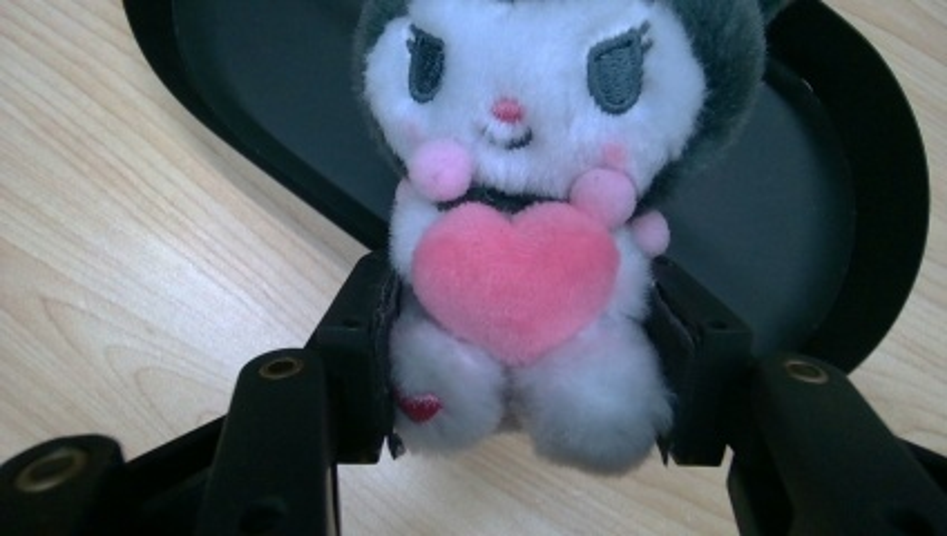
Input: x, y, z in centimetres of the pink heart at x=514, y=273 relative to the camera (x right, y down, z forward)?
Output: (0.5, 0.1, 6.1)
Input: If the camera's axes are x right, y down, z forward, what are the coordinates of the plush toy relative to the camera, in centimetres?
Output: (1.0, -2.1, 6.2)
